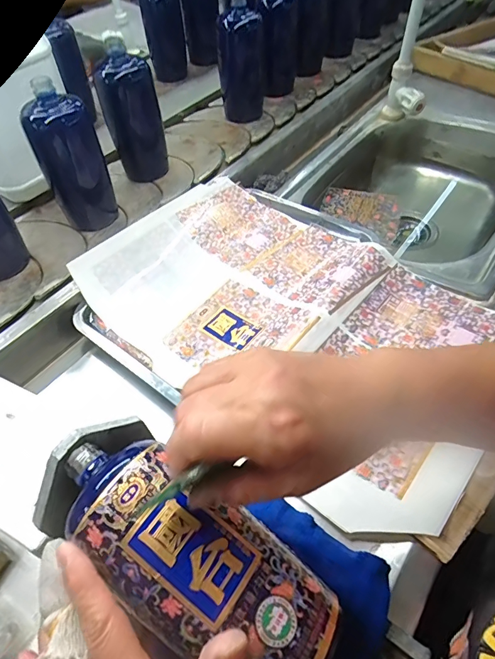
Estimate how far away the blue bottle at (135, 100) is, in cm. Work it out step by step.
Edges: (112, 35), (153, 182)
True size: about 23.2 cm
Size in pixels = sqrt((153 - 112)^2 + (182 - 35)^2) = 153 px
Focal length: about 410 px
Depth = focal length * true size / size in pixels = 410 * 23.2 / 153 = 62.2 cm
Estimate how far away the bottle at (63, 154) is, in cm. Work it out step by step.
Edges: (37, 78), (103, 229)
True size: about 22.3 cm
Size in pixels = sqrt((103 - 37)^2 + (229 - 78)^2) = 165 px
Depth = focal length * true size / size in pixels = 410 * 22.3 / 165 = 55.4 cm
